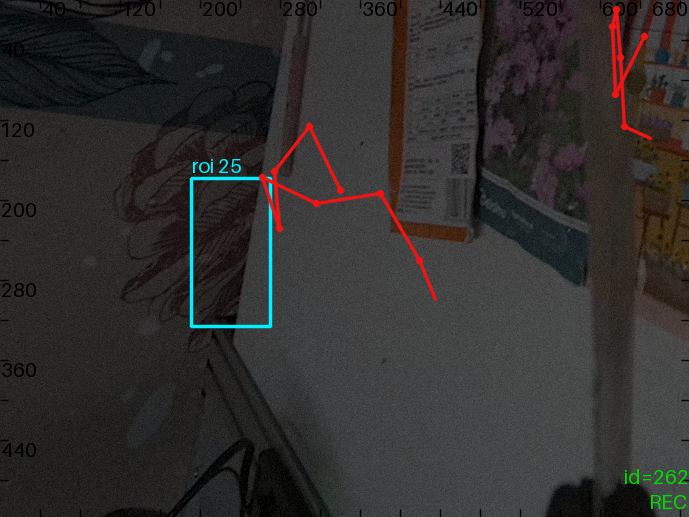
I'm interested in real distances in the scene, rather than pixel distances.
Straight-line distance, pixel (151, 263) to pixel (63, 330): 8.7 centimeters.
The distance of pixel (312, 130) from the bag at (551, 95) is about 34.4 centimeters.
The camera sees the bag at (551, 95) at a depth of 31.2 centimeters.
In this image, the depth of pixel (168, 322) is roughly 85.2 centimeters.
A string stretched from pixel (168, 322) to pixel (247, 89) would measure 23.3 centimeters.
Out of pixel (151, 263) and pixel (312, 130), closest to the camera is pixel (312, 130).
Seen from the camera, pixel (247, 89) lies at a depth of 79.4 centimeters.
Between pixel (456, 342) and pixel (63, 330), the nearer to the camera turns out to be pixel (456, 342).
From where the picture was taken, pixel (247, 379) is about 75.3 centimeters away.
